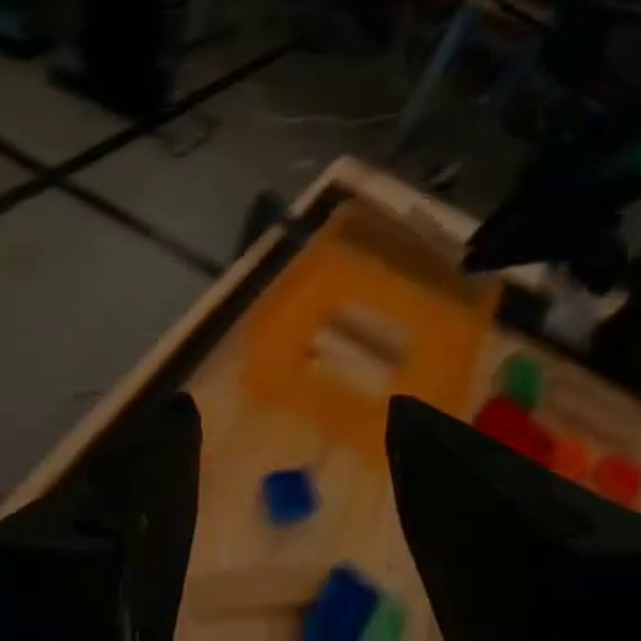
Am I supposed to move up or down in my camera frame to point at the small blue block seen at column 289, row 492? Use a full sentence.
In the camera picture, the jaws need to travel toward the small blue block seen at column 289, row 492 by going down.

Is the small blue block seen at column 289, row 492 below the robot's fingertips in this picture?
Yes.

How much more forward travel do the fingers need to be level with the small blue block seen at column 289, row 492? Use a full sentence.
In the gripper's forward direction, the gap from the tips to the small blue block seen at column 289, row 492 measures 0.251 metres.

